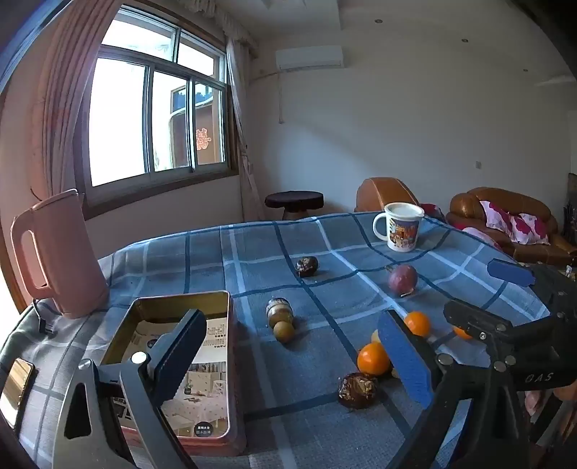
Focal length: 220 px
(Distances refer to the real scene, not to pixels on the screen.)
* **d(point (x=378, y=385), point (x=375, y=347)):** 0.04 metres
* **range point (x=382, y=87) to point (x=195, y=127):** 2.08 metres
* **closer one (point (x=375, y=347), point (x=195, y=127)):** point (x=375, y=347)
* **estimated 3D distance, point (x=197, y=137) to point (x=348, y=187):** 1.76 metres
* **point (x=197, y=137) camera range:** 1.80 metres
* **depth at point (x=348, y=187):** 2.50 metres
